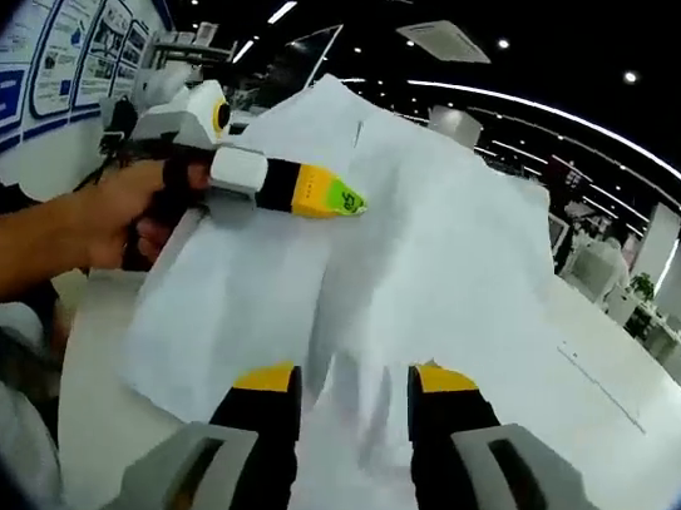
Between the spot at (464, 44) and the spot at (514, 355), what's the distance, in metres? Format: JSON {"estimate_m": 3.354}
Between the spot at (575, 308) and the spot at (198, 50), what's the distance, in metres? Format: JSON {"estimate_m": 5.225}
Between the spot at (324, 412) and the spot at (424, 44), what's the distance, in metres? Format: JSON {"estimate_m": 3.882}
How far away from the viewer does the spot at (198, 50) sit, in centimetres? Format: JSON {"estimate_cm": 289.6}
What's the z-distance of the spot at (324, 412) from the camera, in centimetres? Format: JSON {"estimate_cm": 15.3}
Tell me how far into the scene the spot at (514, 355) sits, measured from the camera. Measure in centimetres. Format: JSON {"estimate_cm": 25.8}
